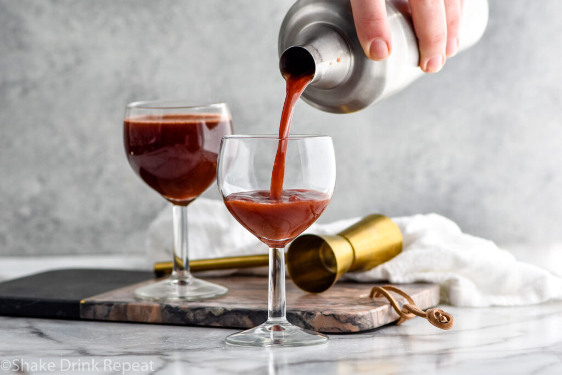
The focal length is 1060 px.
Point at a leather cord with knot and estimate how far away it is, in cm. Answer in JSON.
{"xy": [412, 308], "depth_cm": 73.4}
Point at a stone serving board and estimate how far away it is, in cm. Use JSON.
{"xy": [254, 307], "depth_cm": 75.1}
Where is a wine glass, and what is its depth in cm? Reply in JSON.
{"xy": [276, 211], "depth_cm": 67.5}
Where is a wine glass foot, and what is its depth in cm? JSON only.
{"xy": [276, 335], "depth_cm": 68.5}
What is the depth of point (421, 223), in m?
0.89
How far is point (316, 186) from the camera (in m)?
0.68
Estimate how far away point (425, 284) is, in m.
0.82
